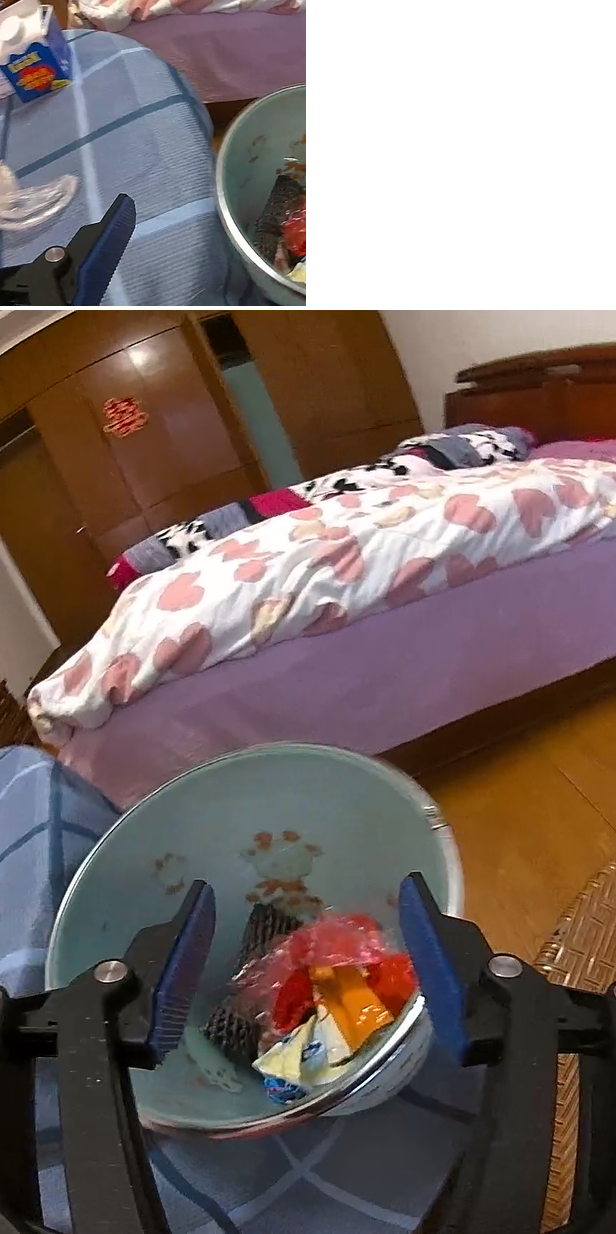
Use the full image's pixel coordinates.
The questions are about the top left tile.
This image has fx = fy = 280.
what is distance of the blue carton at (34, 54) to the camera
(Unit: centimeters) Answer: The camera is 28.1 cm from the blue carton at (34, 54).
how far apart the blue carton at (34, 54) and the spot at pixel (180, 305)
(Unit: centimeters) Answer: I'd say 27.6 cm.
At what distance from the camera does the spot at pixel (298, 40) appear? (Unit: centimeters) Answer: About 68.2 cm.
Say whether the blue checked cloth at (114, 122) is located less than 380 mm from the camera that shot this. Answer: Yes
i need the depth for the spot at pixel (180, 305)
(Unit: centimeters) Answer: Somewhere near 14.9 cm.
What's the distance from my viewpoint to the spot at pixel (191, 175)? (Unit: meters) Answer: Close to 0.200 m.
